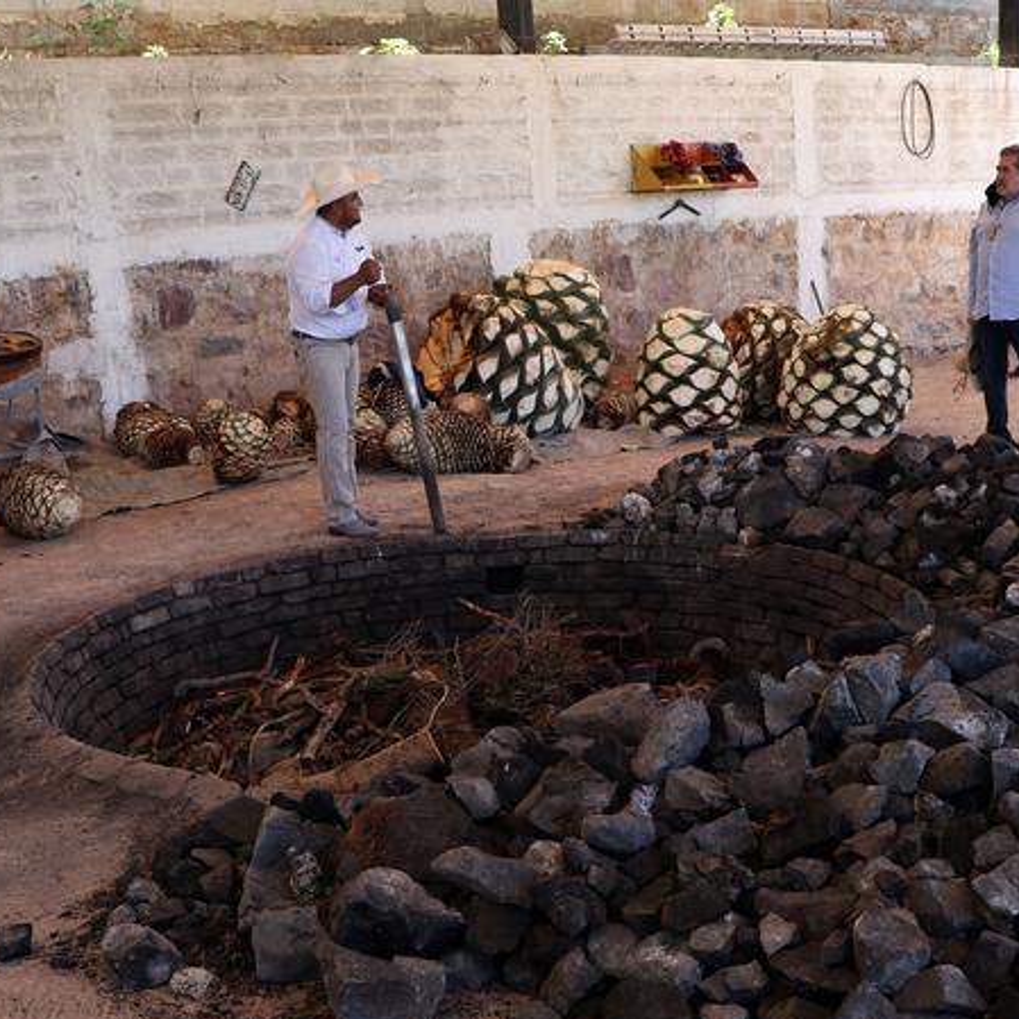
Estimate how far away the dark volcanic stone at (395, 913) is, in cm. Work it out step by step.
Edge pixels: (332, 901), (464, 929)
True size: about 26.4 cm
Size in the image = sqrt((464 - 332)^2 + (929 - 901)^2) = 135 px
Focal length: about 1500 px
Distance = focal length * true size / size in the image = 1500 * 26.4 / 135 = 293.3 cm
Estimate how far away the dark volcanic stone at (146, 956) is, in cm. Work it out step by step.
Edge pixels: (101, 956), (182, 956)
True size: about 16.5 cm
Size in the image = 182 - 101 = 81 px
Distance = focal length * true size / size in the image = 1500 * 16.5 / 81 = 305.6 cm
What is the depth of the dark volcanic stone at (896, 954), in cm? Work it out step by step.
Edge pixels: (890, 905), (890, 994)
True size: about 15.4 cm
Size in the image = 994 - 905 = 89 px
Distance = focal length * true size / size in the image = 1500 * 15.4 / 89 = 259.6 cm
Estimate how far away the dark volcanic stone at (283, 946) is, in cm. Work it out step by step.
Edge pixels: (287, 907), (287, 984)
True size: about 15.6 cm
Size in the image = 984 - 907 = 77 px
Distance = focal length * true size / size in the image = 1500 * 15.6 / 77 = 303.9 cm
